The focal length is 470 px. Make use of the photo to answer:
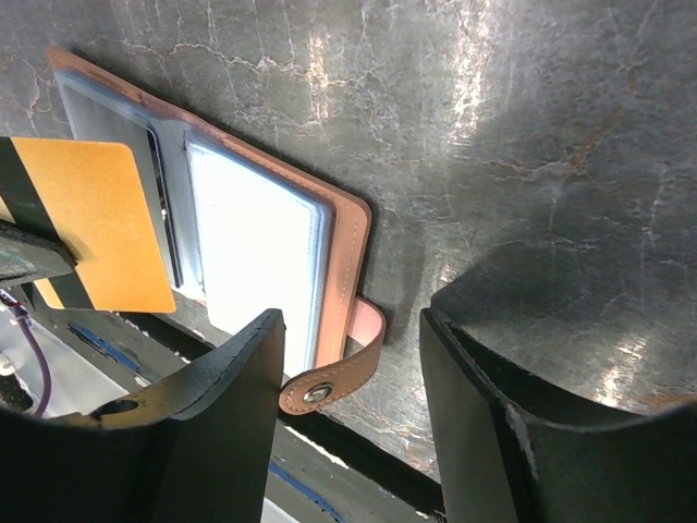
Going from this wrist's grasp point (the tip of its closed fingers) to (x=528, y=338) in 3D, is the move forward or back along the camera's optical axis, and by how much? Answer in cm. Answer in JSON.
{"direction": "back", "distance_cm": 1.8}

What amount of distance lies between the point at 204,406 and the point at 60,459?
0.032 meters

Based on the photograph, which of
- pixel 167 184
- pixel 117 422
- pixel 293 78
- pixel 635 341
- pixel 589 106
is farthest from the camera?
pixel 167 184

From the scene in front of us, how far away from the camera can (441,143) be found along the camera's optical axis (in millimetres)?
116

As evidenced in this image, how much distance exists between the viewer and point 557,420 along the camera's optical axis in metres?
0.064

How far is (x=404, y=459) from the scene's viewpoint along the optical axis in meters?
0.207

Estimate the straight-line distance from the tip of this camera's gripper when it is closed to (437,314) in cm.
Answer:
2.8

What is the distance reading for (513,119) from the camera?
0.338ft

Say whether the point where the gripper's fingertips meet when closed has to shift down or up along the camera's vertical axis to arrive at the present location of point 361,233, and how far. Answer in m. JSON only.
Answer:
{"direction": "up", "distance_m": 0.026}

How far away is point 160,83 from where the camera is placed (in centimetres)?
17.0

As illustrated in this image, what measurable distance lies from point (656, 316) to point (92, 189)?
0.555 ft

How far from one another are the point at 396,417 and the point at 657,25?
15.8 centimetres

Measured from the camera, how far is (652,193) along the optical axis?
0.308 feet

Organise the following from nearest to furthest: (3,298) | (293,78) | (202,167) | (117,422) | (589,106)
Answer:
(117,422)
(589,106)
(293,78)
(202,167)
(3,298)

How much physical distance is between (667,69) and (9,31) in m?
0.260

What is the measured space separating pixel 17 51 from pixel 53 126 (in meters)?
0.036

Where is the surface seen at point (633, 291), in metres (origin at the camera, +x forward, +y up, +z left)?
(0.107, -0.007, -0.066)

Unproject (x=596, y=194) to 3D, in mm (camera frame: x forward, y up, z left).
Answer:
(101, 15, -54)

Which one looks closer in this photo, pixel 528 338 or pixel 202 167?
pixel 528 338

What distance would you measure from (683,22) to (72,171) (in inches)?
6.46

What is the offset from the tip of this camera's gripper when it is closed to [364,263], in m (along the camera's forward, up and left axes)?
(0.006, 0.017, -0.004)

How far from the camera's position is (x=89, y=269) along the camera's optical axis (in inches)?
7.30

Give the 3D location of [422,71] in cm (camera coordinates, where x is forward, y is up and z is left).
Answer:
(11.0, 4.4, -1.7)

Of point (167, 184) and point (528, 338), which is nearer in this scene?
point (528, 338)

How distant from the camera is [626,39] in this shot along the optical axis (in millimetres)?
83

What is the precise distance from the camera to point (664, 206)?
0.094 meters
